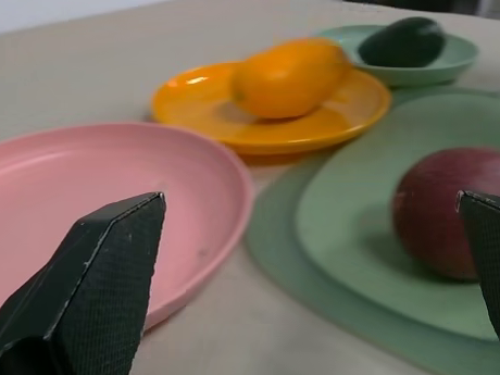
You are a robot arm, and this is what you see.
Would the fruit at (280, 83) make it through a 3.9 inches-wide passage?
yes

